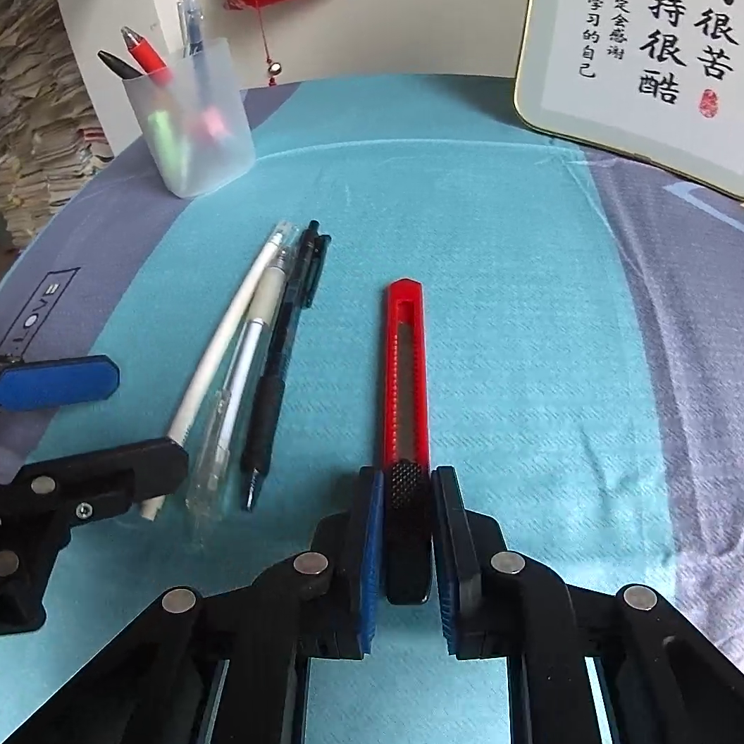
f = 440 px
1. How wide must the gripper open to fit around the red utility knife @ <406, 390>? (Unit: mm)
14 mm
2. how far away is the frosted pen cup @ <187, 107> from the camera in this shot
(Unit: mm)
201 mm
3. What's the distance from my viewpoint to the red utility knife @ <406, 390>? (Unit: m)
0.147 m
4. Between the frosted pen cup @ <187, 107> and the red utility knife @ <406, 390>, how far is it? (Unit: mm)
216 mm
